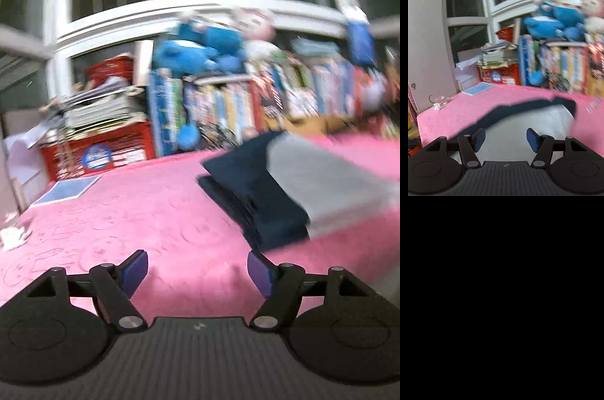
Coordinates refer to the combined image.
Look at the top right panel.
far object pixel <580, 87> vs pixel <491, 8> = pixel <491, 8>
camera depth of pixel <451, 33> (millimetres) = 633
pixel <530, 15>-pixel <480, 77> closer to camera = pixel <530, 15>
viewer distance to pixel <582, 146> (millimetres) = 65
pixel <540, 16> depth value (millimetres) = 441
